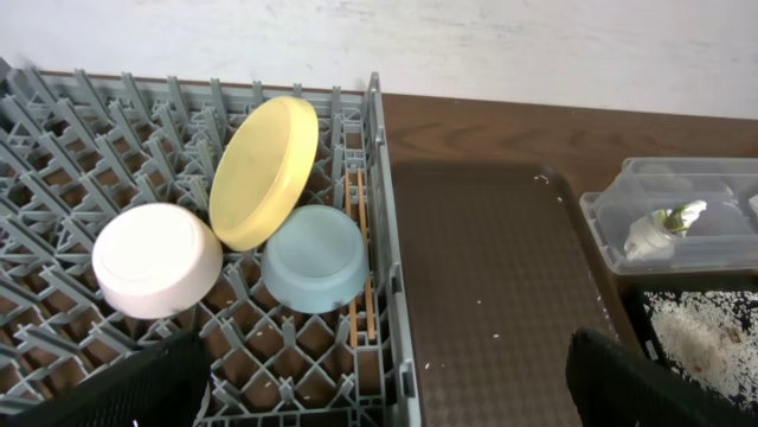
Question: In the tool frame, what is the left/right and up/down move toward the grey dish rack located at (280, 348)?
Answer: 110 mm to the left / 242 mm down

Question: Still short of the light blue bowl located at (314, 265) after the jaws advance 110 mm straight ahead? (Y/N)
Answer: Y

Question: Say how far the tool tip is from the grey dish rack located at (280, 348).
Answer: roughly 357 mm

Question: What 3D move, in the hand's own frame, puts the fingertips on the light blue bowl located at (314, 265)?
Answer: 66 mm to the left / 140 mm down / 248 mm forward

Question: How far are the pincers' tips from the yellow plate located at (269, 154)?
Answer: roughly 336 mm

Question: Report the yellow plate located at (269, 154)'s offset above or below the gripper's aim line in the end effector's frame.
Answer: 48 mm down

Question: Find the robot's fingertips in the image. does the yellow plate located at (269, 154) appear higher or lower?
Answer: higher

